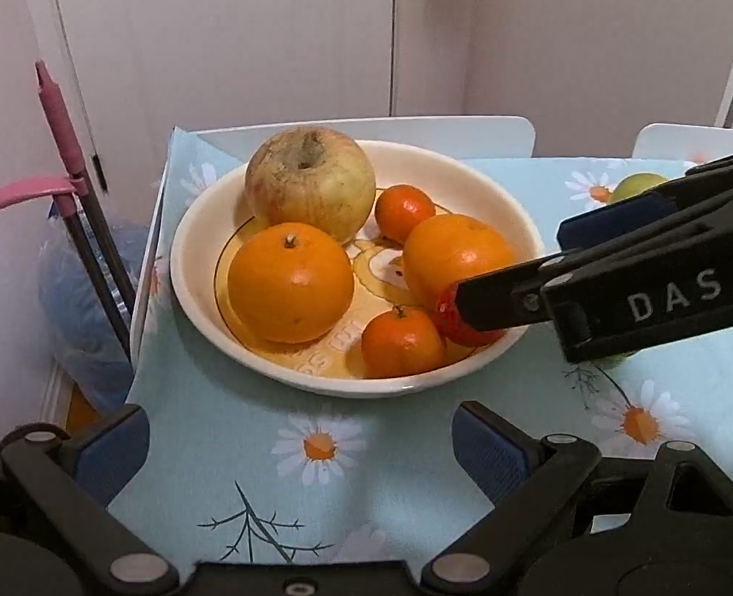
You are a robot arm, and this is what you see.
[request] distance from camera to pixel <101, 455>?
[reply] 10.9 cm.
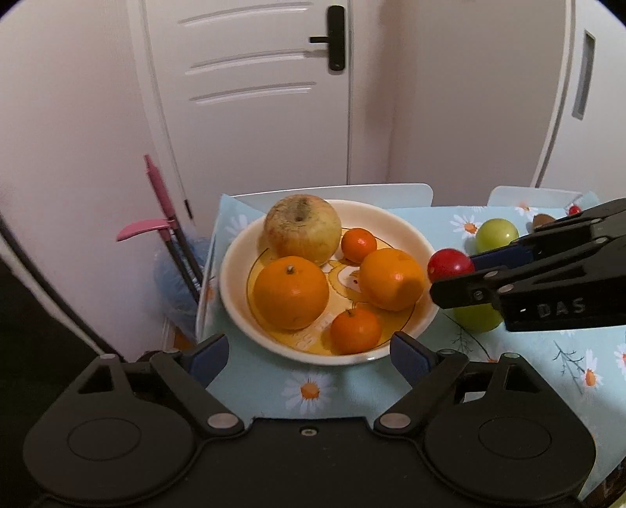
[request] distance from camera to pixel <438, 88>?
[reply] 68.7 cm.
